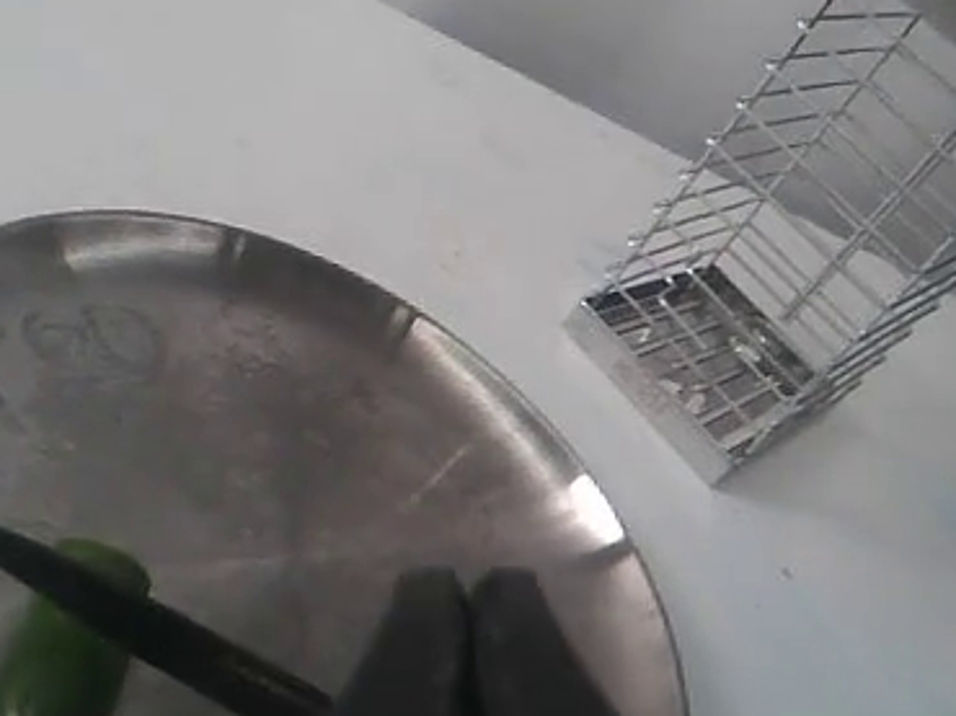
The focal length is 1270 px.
- TCP correction for the green vegetable near <55, 688>: 0.09 meters left, then 0.10 meters down
- fingertip-to-steel plate near <192, 394> lateral offset: 0.08 meters left
